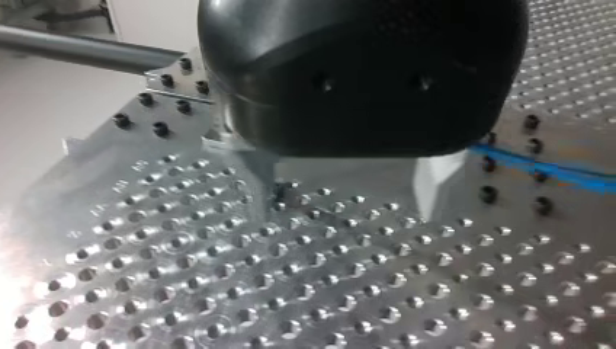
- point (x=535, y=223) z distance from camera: 242 mm
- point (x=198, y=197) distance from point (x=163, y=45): 1678 mm
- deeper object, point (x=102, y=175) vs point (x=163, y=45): point (x=163, y=45)
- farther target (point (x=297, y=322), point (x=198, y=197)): point (x=198, y=197)
